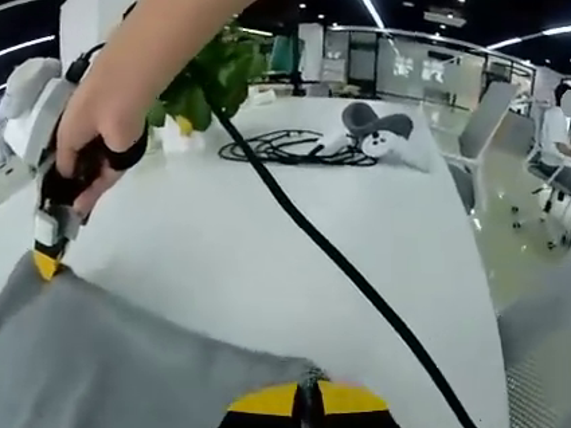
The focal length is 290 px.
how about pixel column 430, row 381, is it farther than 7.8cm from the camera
Yes.
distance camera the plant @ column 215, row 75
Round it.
The camera's distance to the plant @ column 215, row 75 comes out to 50cm.
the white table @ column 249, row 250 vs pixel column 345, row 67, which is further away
As for the white table @ column 249, row 250 and pixel column 345, row 67, the farther away is pixel column 345, row 67.
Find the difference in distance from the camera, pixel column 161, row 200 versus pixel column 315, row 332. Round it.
The additional distance from the camera to pixel column 161, row 200, beyond pixel column 315, row 332, is 21cm.
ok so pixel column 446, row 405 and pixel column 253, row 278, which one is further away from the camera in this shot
Of the pair pixel column 446, row 405 and pixel column 253, row 278, the one farther out is pixel column 253, row 278.
